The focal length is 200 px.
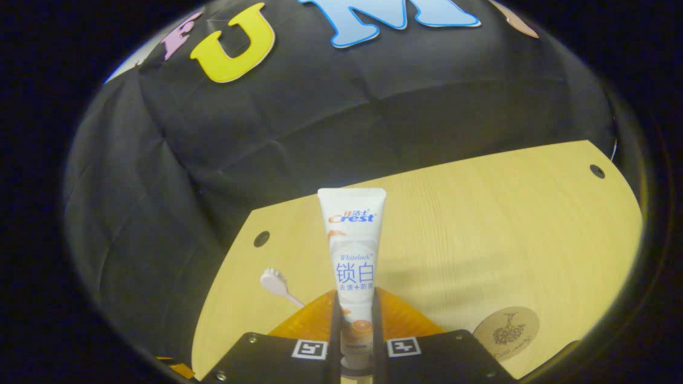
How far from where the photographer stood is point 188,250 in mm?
648

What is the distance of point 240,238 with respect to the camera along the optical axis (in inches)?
21.42

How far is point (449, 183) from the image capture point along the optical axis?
369 millimetres

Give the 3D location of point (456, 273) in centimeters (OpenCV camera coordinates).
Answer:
(14.9, 11.3, 20.7)

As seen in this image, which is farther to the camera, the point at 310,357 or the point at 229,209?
the point at 229,209

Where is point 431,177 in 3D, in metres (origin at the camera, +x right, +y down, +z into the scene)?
(0.199, -0.043, 0.413)

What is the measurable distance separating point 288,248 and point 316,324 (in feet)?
1.14

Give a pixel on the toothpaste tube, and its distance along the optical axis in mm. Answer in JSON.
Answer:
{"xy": [353, 250], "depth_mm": 110}

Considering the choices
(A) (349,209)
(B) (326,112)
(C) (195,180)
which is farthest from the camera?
(C) (195,180)

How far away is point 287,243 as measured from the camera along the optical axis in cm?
42.8

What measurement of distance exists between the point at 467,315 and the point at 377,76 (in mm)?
551

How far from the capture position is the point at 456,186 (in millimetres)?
354

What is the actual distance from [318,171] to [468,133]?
1.584 feet

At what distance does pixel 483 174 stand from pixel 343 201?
14.98 inches

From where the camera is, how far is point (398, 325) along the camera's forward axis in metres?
0.08

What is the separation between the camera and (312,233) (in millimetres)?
423

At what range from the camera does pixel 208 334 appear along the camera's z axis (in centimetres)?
25.9

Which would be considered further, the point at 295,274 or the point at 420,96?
the point at 420,96
